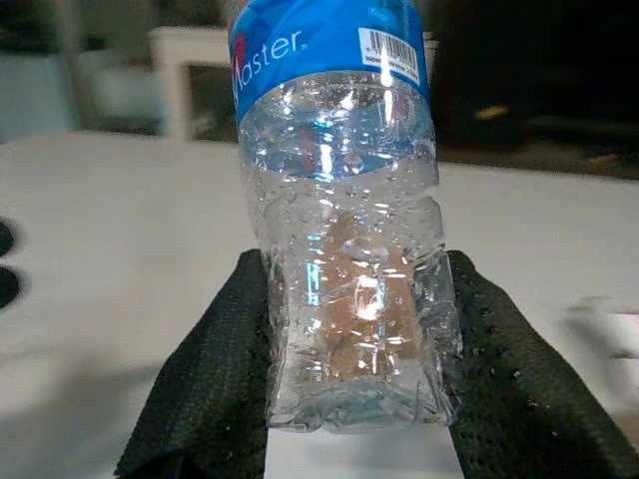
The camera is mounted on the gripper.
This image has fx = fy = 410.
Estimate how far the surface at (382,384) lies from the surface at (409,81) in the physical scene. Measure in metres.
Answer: Approximately 0.065 metres
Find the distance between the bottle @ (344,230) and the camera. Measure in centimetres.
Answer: Approximately 8.3 centimetres
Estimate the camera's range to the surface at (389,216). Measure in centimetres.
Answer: Approximately 8.4 centimetres
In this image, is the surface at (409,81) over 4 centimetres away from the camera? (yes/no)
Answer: Yes
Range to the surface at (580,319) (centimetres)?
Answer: Approximately 34.2 centimetres
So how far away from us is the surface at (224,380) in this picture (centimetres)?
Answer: Approximately 6.1 centimetres
